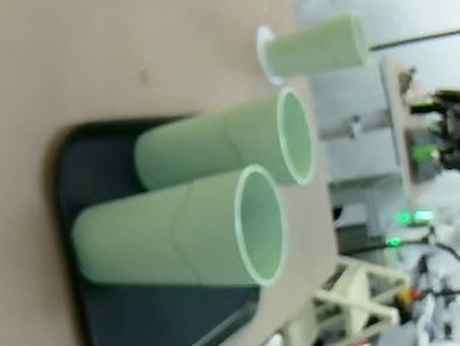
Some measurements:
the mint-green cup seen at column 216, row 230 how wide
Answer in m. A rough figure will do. 0.07
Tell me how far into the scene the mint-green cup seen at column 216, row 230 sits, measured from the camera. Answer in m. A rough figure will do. 0.39
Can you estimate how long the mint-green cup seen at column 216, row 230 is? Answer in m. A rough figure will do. 0.17
